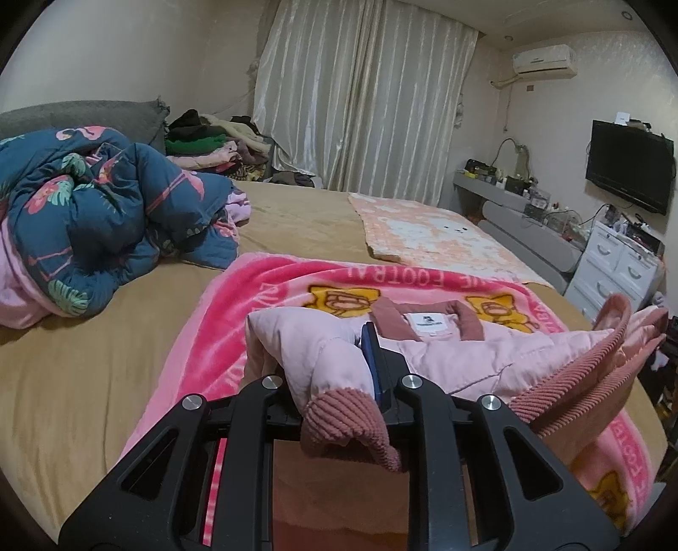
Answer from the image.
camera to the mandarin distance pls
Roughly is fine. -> not in view
In three-dimensional space, how far apart are pixel (278, 218) and the bright pink cartoon blanket at pixel (237, 322)? Roughly is fine. -> ~63 centimeters
